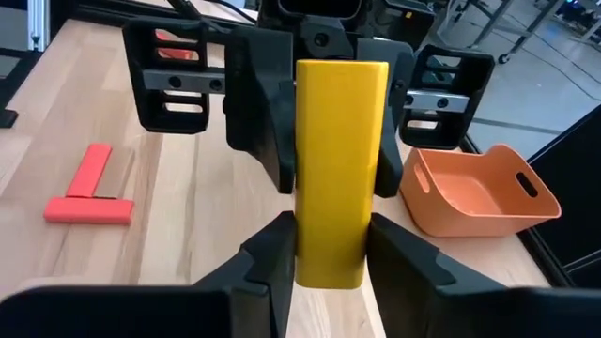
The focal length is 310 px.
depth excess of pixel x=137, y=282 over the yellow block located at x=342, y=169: 19.7 centimeters.
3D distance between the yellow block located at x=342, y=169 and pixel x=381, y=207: 36.4 centimeters.
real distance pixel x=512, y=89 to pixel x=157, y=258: 378.0 centimeters.
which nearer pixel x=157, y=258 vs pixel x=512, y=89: Pixel x=157, y=258.
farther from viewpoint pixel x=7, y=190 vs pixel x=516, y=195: Pixel x=516, y=195.
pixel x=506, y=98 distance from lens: 295.1 centimeters.
